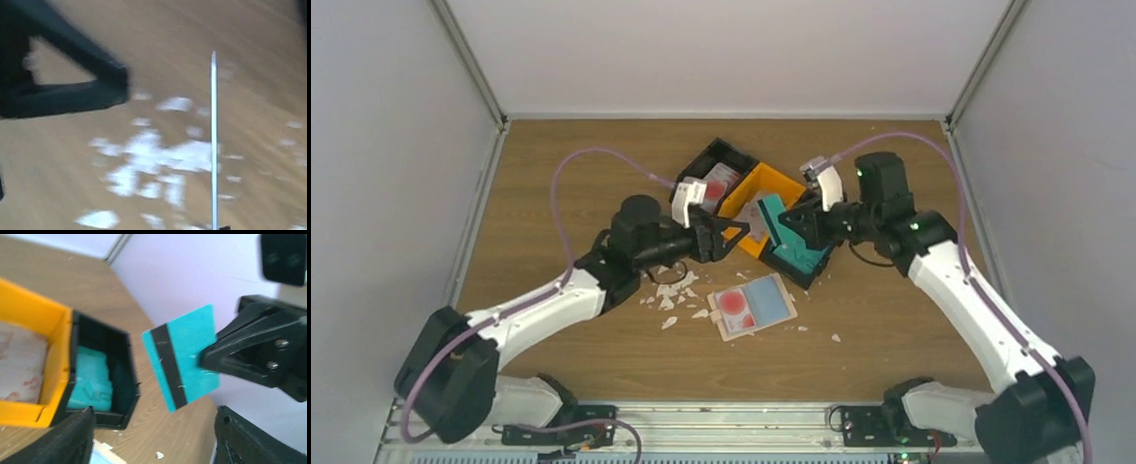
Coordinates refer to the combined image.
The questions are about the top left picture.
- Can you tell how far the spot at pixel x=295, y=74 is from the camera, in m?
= 0.366
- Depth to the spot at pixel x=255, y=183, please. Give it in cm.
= 34.7
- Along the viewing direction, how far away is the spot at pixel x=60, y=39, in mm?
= 176
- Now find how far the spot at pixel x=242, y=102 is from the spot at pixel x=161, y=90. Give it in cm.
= 8.4
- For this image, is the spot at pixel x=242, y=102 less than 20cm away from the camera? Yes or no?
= no
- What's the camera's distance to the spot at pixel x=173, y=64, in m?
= 0.438
